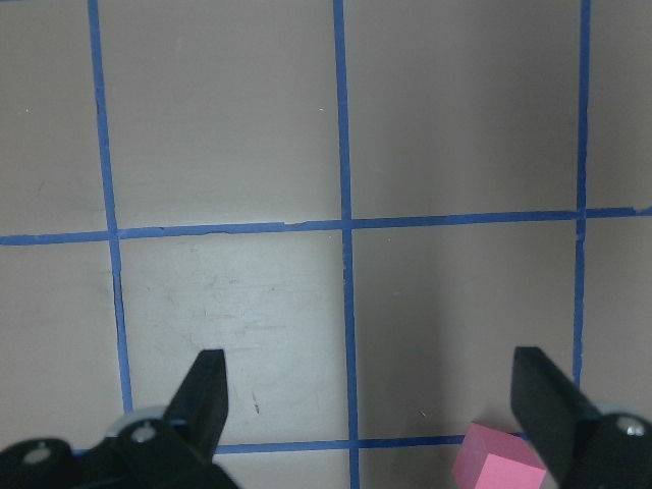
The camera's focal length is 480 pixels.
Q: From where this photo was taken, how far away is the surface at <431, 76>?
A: 47.0 cm, roughly.
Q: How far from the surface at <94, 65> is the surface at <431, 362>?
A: roughly 45.3 cm
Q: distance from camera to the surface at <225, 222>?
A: I'd say 48.5 cm.
